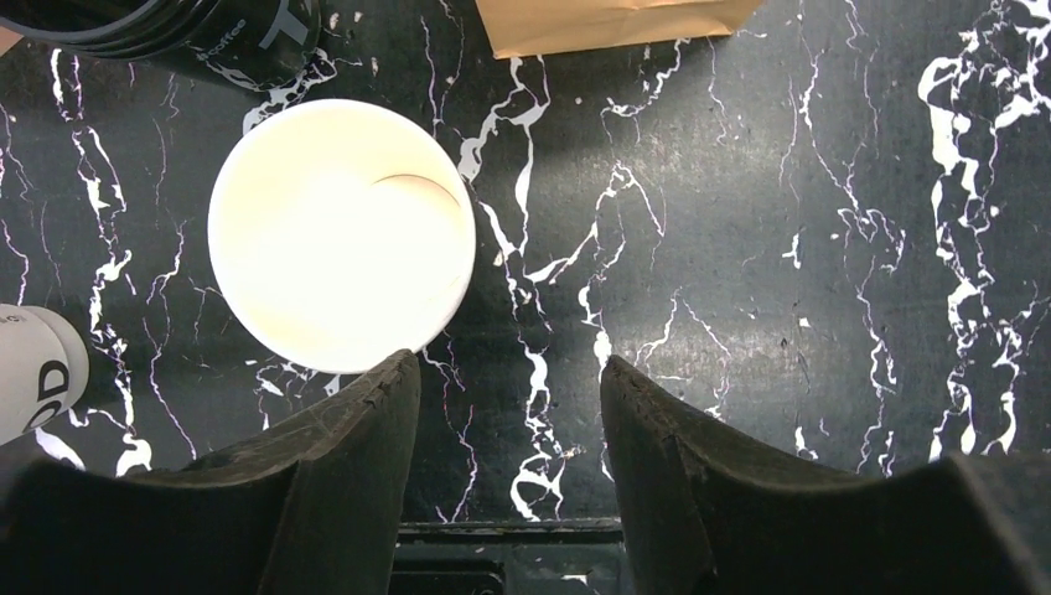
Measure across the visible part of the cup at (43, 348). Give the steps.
Physical span ~ 5.7 cm
Edge pixels: (43, 309), (43, 423)
Apparent span = 423 - 309 = 114 px
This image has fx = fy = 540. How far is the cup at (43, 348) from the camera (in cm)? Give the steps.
Distance = focal length * physical span / apparent span = 540 * 5.7 / 114 = 27.0 cm
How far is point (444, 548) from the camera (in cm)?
28.4
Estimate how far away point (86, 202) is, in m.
0.271
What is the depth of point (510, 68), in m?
0.251
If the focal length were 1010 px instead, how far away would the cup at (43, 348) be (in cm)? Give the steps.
Distance = focal length * physical span / apparent span = 1010 * 5.7 / 114 = 50.5 cm
